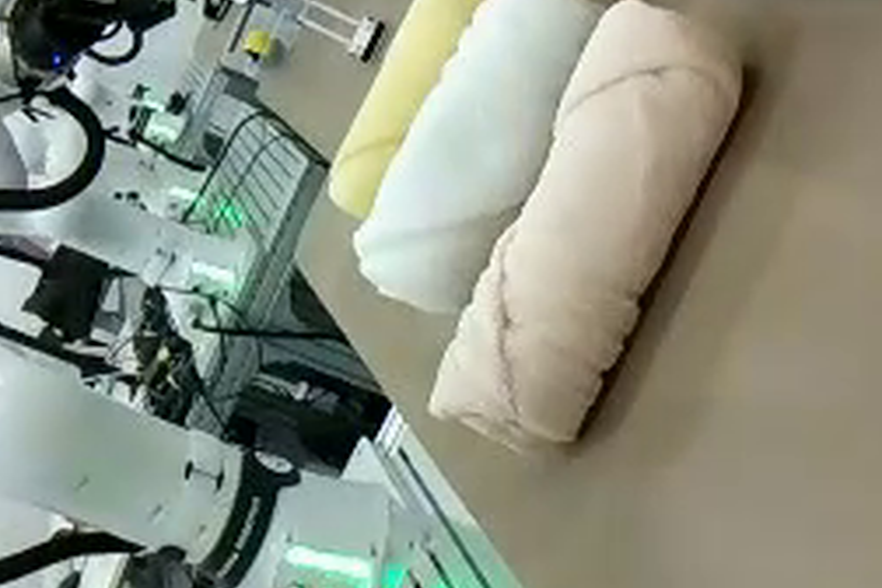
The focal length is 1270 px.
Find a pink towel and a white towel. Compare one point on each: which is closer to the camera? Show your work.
Pink towel: pixel (649, 99), depth ~ 56.0 cm
White towel: pixel (463, 169), depth ~ 73.0 cm
Compare the depths: 56.0 < 73.0
Answer: pink towel
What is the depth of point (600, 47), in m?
0.585
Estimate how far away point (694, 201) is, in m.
0.593
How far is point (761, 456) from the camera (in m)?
0.477
